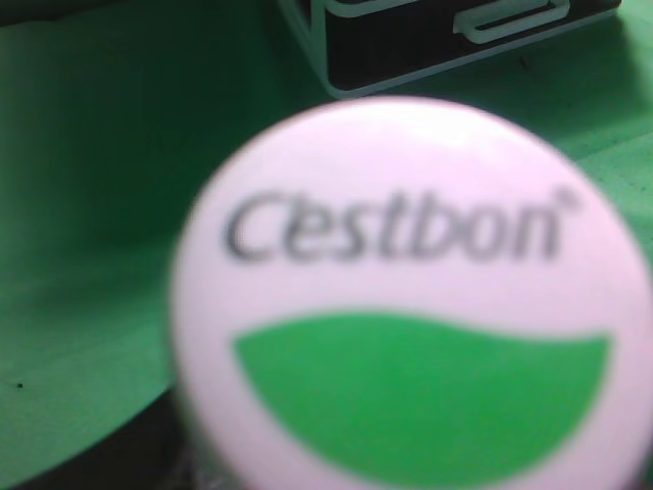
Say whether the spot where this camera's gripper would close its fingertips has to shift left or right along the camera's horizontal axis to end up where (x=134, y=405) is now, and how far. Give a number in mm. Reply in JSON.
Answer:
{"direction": "left", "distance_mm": 135}

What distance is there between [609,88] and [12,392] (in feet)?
1.88

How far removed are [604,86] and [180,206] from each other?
41.9 centimetres

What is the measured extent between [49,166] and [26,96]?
0.10 m

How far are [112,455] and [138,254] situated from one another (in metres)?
0.35

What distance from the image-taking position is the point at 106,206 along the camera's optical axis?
427mm

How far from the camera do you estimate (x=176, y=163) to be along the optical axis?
1.475ft

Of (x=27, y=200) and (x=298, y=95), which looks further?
(x=298, y=95)

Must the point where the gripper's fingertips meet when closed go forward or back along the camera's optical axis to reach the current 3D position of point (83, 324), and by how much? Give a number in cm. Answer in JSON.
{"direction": "forward", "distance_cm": 25.7}

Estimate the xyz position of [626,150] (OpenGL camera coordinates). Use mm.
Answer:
(270, 70, -455)

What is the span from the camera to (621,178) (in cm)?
44.1

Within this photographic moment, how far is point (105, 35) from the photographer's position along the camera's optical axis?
531 millimetres

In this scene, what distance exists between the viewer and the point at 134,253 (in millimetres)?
406

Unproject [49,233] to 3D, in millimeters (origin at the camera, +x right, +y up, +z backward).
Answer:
(-226, -4, -414)

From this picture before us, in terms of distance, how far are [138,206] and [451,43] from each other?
0.33 metres

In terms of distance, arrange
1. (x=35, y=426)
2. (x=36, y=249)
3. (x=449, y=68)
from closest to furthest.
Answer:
(x=35, y=426) → (x=36, y=249) → (x=449, y=68)

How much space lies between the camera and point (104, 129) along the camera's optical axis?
1.538 ft

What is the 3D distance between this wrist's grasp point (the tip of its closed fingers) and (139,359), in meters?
0.29

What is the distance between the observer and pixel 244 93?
49.2cm

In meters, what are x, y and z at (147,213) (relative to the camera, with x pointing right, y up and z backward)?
(-0.151, 0.012, -0.424)

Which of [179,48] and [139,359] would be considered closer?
[139,359]

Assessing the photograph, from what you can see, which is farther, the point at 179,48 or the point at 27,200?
the point at 179,48

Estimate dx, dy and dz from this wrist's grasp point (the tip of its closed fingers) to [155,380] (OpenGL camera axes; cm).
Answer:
(-12.3, -7.2, -23.7)

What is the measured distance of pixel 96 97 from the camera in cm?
48.8

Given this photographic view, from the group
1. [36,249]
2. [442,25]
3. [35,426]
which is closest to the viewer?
[35,426]

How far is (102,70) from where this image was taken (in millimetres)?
506

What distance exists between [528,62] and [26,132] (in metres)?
0.49
